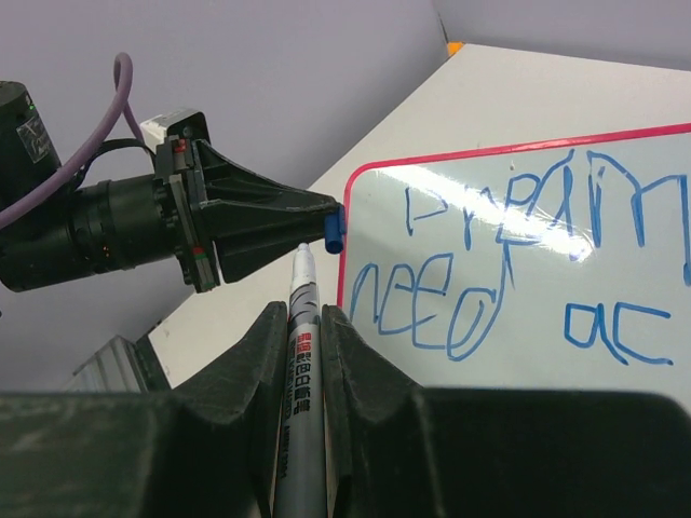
camera range to the marker at column 301, row 368 - 11 centimeters
closest between the spot at pixel column 342, row 338 and the spot at pixel column 409, row 44 - the spot at pixel column 342, row 338
the spot at pixel column 529, row 251 compared to the spot at pixel column 200, row 258, nearer - the spot at pixel column 200, row 258
camera-to-spot at pixel column 31, row 189 distance - 24 centimeters
